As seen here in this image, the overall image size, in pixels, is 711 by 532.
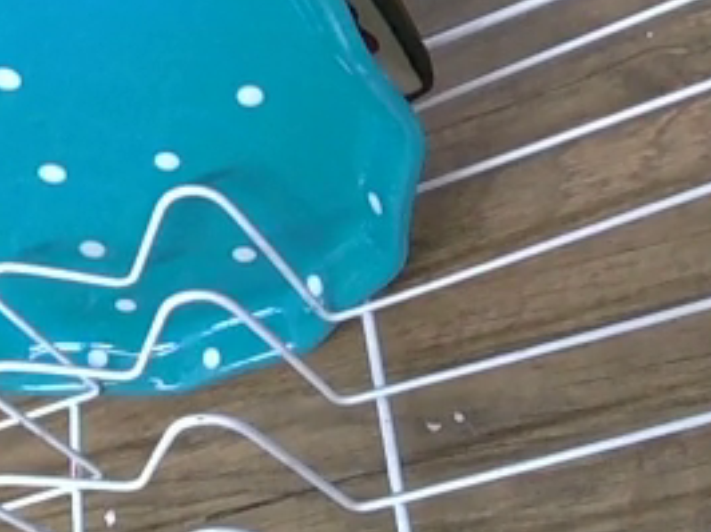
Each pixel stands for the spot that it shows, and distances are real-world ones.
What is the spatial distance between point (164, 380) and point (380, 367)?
0.232 feet

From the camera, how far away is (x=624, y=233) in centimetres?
31.4

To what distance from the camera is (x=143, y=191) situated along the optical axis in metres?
0.287

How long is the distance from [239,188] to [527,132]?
0.104 meters

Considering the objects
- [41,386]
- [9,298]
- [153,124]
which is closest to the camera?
[153,124]

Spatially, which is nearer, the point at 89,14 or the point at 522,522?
the point at 89,14

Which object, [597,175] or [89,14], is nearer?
[89,14]

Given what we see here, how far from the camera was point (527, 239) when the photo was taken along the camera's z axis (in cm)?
32.5

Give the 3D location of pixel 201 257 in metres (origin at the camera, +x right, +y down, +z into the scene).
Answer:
(-0.046, -0.002, 0.309)

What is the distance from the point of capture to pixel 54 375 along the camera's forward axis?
0.337m

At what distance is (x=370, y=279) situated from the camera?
0.307 meters

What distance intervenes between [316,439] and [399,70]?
0.387 ft

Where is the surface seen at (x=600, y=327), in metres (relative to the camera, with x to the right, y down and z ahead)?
(0.071, 0.018, 0.306)

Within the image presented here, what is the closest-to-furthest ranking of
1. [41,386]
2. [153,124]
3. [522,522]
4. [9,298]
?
[153,124] < [522,522] < [9,298] < [41,386]

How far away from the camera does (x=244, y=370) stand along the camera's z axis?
339 millimetres

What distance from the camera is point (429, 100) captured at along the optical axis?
35.8 centimetres

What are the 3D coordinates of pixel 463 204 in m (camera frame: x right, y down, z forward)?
(0.035, -0.020, 0.339)

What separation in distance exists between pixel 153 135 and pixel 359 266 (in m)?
0.072

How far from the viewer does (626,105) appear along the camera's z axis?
0.328 meters

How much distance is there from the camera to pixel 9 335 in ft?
1.070

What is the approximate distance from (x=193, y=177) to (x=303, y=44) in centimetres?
5.6

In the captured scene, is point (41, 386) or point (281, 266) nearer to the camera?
point (281, 266)
